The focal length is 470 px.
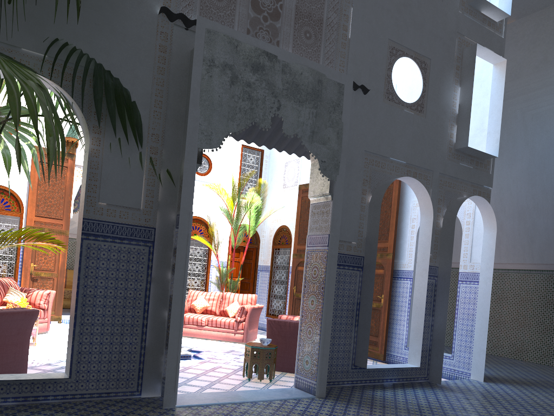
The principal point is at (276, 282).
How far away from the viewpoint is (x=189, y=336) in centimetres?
701

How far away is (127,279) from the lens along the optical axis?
3004 millimetres

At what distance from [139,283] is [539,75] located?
22.6 ft

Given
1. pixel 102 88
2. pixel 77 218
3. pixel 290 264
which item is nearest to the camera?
pixel 102 88

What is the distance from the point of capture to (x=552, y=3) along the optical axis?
6.86 metres

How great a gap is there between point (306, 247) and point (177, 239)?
3.93 feet

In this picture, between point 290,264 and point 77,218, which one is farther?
point 77,218

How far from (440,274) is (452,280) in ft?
12.2

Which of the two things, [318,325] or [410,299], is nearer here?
[318,325]

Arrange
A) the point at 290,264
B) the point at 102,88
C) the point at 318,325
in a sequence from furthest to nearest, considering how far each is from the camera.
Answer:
the point at 290,264, the point at 318,325, the point at 102,88

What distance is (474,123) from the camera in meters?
5.19

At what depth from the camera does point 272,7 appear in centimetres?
347

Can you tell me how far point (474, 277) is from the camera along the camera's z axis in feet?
16.6

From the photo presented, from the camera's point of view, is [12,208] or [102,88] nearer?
[102,88]

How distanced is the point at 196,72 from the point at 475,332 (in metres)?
3.71

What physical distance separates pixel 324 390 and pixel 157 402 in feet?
4.06

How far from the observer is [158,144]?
10.1 feet

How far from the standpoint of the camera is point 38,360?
14.4ft

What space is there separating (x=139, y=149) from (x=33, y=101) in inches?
30.8

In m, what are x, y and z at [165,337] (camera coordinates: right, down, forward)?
(-0.74, 0.37, 3.16)

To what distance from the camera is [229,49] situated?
2.98m

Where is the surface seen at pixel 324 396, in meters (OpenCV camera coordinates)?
(0.35, 0.84, 3.53)

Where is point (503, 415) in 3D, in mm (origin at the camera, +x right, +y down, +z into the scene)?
(1654, 966, 3453)
